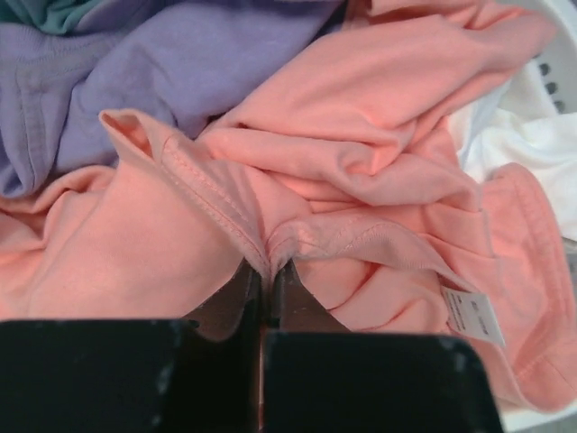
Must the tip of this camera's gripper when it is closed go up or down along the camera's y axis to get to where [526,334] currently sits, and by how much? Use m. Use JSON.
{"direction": "down", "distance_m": 0.038}

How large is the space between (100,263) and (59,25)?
0.348 ft

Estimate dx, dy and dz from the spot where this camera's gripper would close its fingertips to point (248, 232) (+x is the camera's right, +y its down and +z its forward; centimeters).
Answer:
(-0.8, -1.3, -2.4)

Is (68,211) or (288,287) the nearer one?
(288,287)

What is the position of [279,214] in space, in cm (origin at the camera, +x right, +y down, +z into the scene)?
(-0.3, -0.2, 14.1)

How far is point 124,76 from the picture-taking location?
148 mm

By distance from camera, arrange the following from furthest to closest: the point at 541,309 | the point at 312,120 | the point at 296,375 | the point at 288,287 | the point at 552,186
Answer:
the point at 552,186, the point at 541,309, the point at 312,120, the point at 288,287, the point at 296,375

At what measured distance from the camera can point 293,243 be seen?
0.132 metres

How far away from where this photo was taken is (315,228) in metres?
0.138

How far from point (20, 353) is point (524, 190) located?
20.8 cm

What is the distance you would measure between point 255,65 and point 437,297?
0.131 m

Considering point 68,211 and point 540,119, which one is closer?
point 68,211

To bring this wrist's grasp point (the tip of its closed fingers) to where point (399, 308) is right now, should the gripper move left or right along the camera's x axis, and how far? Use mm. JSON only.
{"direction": "right", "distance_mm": 55}

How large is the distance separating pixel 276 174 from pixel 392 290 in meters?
0.071

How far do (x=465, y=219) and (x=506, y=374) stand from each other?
6.9 cm

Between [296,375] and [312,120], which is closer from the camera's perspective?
[296,375]

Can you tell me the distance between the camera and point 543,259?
0.570 ft

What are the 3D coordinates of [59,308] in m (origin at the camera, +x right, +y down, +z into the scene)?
(-0.085, 0.034, 0.130)

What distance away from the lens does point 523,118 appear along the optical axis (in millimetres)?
195

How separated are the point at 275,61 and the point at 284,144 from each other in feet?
0.149

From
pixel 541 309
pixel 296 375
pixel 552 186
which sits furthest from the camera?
pixel 552 186

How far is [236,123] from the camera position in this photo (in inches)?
5.76

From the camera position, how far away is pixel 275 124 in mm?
141

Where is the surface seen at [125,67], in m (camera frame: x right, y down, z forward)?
(-0.068, -0.064, 0.147)

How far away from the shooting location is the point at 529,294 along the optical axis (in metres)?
0.171

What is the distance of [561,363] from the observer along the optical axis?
16.4 cm

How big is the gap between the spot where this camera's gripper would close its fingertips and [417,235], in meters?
0.064
